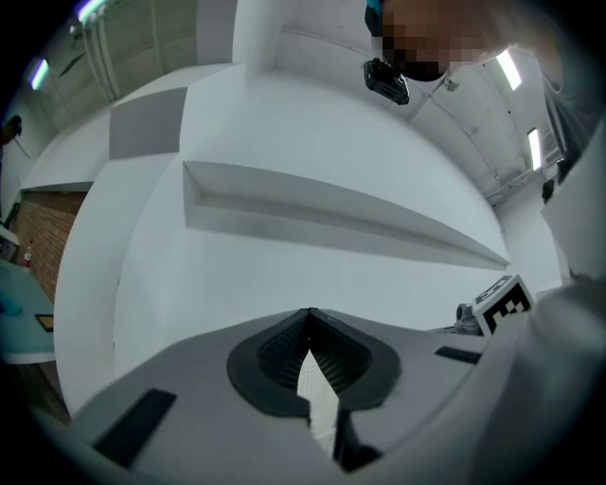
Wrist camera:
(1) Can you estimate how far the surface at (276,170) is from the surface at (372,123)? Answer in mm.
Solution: 811 millimeters.
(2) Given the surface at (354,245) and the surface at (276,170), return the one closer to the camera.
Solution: The surface at (276,170).
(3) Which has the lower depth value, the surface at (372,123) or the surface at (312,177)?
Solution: The surface at (312,177).
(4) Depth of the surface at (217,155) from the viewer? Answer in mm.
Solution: 347 millimeters.
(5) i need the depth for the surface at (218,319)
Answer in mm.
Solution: 347 millimeters.
